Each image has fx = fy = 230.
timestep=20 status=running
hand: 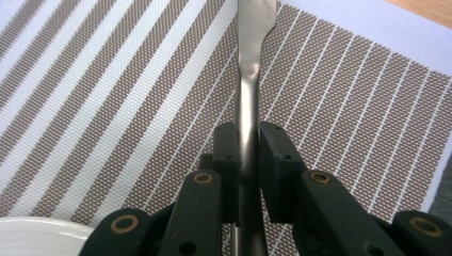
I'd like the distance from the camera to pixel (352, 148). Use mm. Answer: 138
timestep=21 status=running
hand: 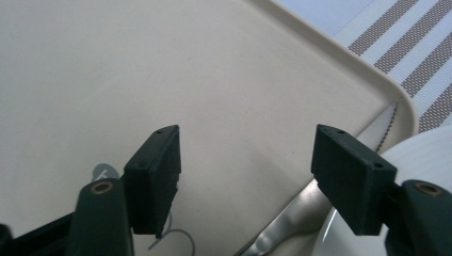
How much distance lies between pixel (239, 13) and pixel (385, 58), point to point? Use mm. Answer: 119
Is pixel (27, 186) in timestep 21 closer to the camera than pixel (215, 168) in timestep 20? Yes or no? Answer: No
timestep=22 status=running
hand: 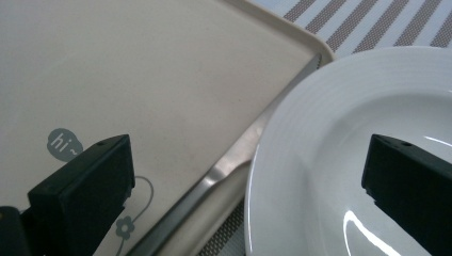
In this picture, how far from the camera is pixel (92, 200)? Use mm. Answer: 65
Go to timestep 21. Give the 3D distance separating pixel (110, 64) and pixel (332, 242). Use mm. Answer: 198
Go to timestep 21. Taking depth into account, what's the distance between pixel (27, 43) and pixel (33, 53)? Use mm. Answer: 18
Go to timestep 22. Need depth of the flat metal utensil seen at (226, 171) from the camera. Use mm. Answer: 146
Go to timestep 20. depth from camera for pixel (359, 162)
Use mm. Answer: 136
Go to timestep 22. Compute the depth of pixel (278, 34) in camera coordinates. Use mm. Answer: 195
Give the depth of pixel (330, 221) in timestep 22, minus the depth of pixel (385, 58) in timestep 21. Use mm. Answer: -45
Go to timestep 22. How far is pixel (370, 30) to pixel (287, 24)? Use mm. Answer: 76
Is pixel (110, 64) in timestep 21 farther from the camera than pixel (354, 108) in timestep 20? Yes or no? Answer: Yes
